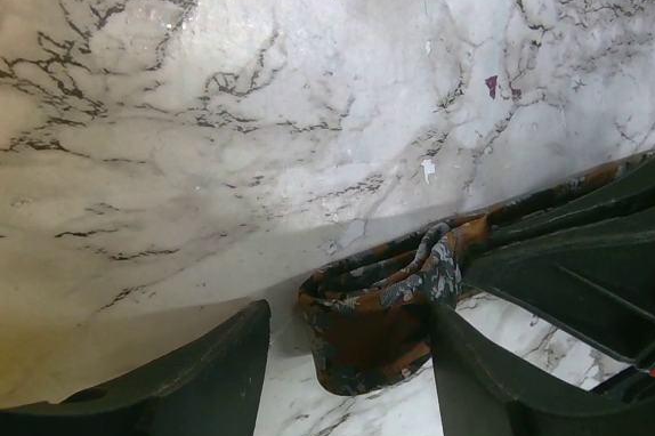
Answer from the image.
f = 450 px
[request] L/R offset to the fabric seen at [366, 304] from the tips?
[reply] 0.6 cm to the right
